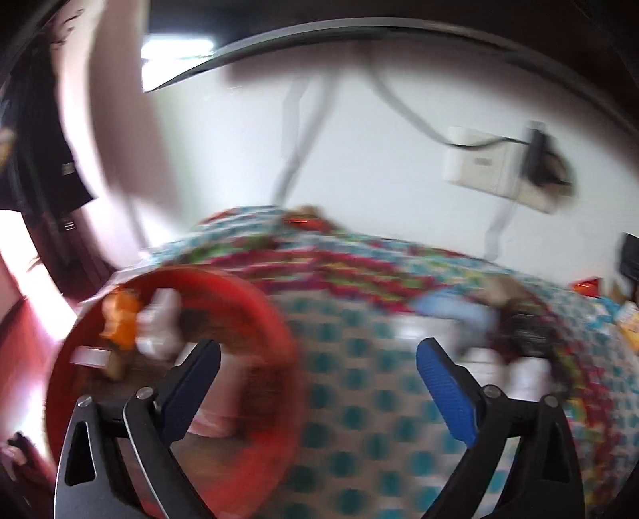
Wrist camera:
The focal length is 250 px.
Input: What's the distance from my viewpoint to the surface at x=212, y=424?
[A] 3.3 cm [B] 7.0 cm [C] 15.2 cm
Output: C
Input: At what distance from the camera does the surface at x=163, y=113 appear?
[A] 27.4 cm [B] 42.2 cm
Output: B
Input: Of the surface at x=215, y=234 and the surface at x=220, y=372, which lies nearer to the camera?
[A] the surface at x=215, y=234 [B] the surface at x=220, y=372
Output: B
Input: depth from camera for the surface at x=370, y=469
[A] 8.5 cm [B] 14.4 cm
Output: B
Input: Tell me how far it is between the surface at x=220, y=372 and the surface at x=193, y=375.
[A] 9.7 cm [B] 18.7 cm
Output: A
